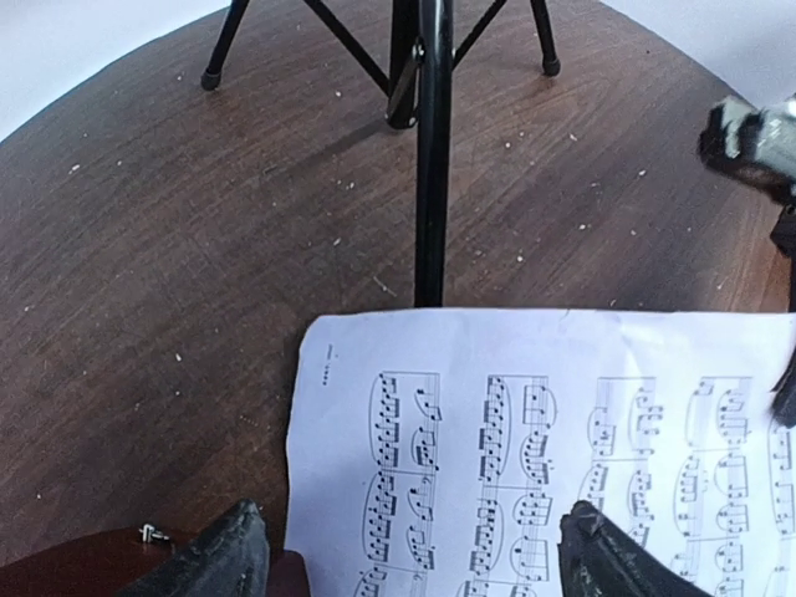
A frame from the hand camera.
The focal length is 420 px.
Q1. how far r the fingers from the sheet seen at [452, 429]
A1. 3.2 in away.

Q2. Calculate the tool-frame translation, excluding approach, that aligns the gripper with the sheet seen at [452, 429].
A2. Go 0.7 in right and 1.2 in down.

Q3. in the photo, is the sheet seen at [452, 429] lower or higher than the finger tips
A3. In the photo, the sheet seen at [452, 429] appears higher than the finger tips.

